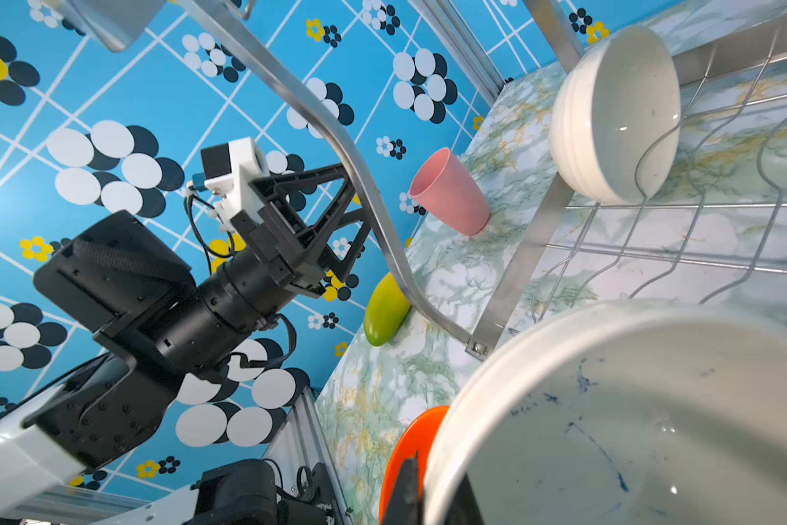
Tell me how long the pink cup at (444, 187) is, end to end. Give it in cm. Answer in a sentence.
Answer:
Measured along its longest side, the pink cup at (444, 187) is about 12.1 cm.
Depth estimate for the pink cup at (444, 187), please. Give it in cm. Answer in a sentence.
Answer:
The pink cup at (444, 187) appears at a camera distance of 43.2 cm.
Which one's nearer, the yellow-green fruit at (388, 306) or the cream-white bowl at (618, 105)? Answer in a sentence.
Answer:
Comparing the yellow-green fruit at (388, 306) with the cream-white bowl at (618, 105), the nearer to the camera is the cream-white bowl.
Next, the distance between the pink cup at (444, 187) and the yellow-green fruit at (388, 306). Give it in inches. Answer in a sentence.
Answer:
As the crow flies, the pink cup at (444, 187) to the yellow-green fruit at (388, 306) is 7.0 in.
